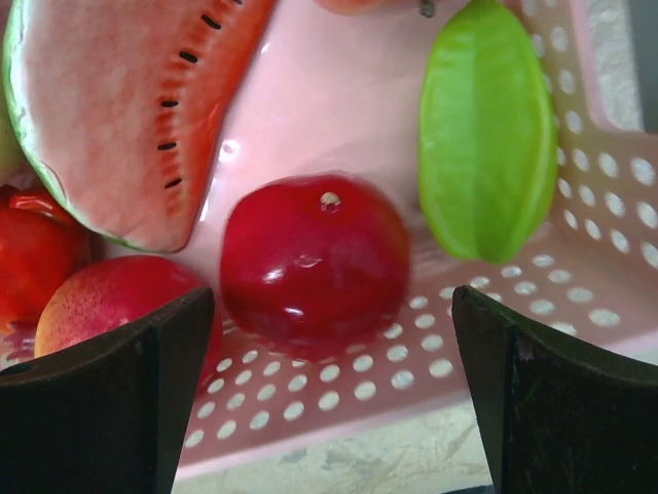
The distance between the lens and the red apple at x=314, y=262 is 13 centimetres.
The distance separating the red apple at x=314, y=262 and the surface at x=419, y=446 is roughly 18 centimetres.
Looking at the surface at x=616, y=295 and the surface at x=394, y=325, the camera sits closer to the surface at x=616, y=295.
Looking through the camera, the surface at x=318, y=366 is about 18 centimetres away.
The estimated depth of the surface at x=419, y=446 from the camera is 25 centimetres.
